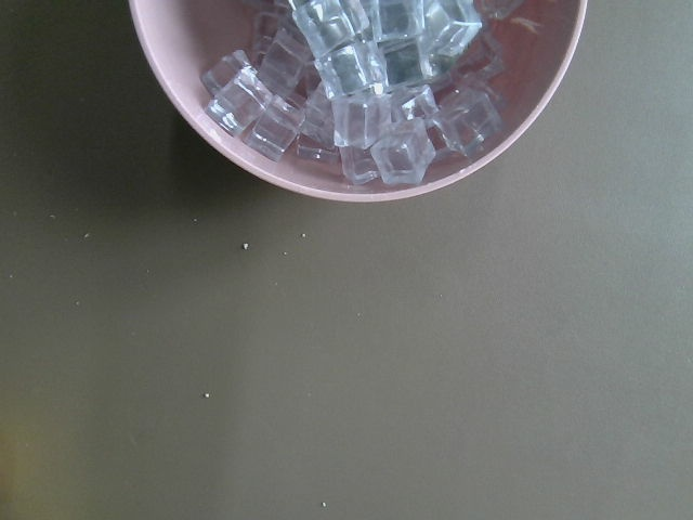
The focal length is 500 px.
Question: the depth at the surface at <82, 243>? (Unit: cm) Digits only.
Answer: 31.6

Question: what depth is the surface at <91, 347> at
(Unit: cm) Digits only.
Answer: 32.2

Question: Any idea how far the surface at <118, 368> is from the surface at <316, 434>? (Unit: cm) Digits only.
Answer: 13.6

Question: What distance separates the surface at <135, 147> from the camera? (Unit: cm) Digits only.
Answer: 31.3

